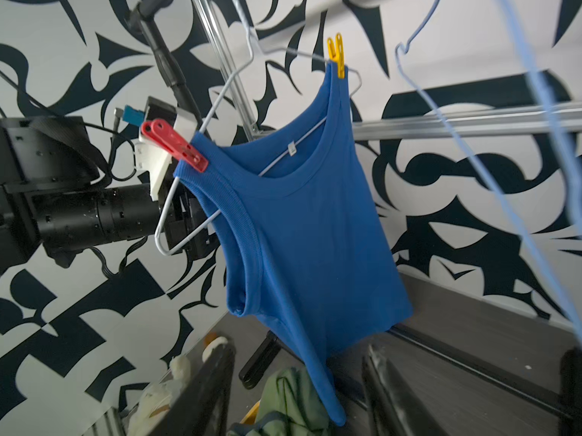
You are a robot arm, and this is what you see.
Need the left-right offset of the red clothespin @ x=158, y=131 wrt the fingertips.
left: 5.3 inches
From this vantage point, how far off is the red clothespin @ x=158, y=131?
9.1 inches
